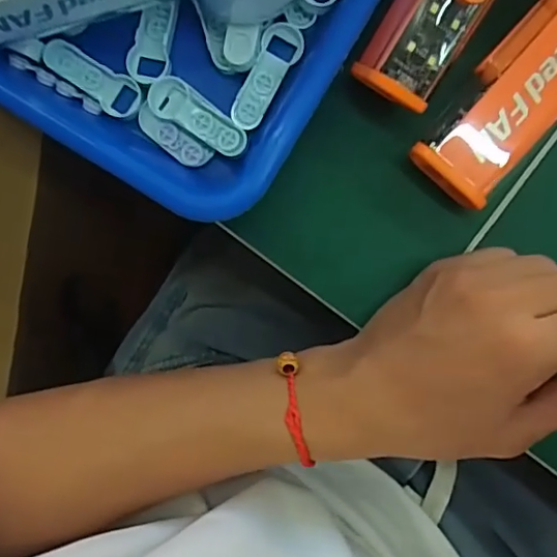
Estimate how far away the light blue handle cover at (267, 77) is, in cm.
26.9
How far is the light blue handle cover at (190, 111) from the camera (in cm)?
26.8
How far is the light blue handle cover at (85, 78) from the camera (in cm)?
27.1
